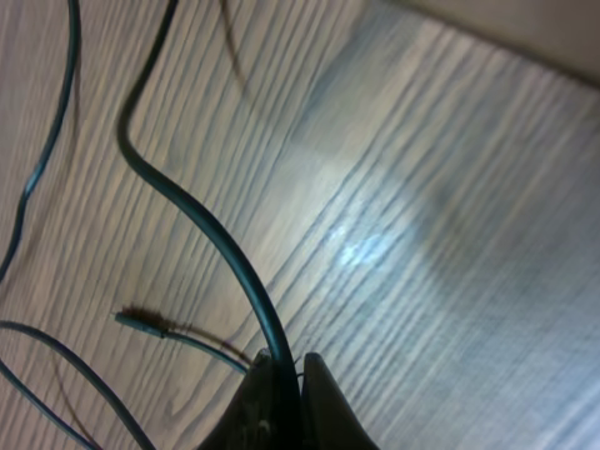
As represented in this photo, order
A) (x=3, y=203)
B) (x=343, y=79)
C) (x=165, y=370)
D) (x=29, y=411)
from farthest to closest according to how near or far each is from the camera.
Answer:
1. (x=29, y=411)
2. (x=3, y=203)
3. (x=165, y=370)
4. (x=343, y=79)

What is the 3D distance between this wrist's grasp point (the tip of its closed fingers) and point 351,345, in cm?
11.1

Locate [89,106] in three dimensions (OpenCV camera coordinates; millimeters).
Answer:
(-125, -70, 238)

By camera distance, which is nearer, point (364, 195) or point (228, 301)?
point (364, 195)

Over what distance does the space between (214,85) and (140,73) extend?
4.8cm

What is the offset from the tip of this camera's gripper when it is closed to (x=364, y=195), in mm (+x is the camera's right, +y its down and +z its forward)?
(30, -48, 92)

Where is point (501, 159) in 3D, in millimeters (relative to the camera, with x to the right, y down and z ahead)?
(83, -27, 165)

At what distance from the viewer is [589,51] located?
149 millimetres

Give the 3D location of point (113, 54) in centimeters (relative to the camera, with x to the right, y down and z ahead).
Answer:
(-10.5, -9.6, 22.6)

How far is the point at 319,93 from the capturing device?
188 millimetres

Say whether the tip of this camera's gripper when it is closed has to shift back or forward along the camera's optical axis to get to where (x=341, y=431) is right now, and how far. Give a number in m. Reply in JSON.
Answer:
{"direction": "back", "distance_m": 0.036}

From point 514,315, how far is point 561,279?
2.4 centimetres

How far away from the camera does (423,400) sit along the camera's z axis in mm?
191

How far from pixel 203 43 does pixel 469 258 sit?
166mm

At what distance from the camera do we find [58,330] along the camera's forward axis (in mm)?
276

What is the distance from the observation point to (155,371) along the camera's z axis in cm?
24.9

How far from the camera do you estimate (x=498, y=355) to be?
0.177m

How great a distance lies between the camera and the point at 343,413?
0.065 meters

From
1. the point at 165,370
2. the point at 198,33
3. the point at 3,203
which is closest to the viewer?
the point at 198,33

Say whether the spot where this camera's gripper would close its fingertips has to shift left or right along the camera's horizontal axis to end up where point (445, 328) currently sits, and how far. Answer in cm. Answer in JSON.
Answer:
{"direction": "right", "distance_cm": 6.6}

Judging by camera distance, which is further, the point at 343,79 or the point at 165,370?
the point at 165,370

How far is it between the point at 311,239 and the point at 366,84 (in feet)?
0.250

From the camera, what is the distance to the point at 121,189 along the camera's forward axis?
9.36 inches

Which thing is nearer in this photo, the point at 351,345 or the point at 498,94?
the point at 498,94

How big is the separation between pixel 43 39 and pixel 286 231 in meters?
0.193

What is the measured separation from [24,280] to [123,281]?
0.296 feet

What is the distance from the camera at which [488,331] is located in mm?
177
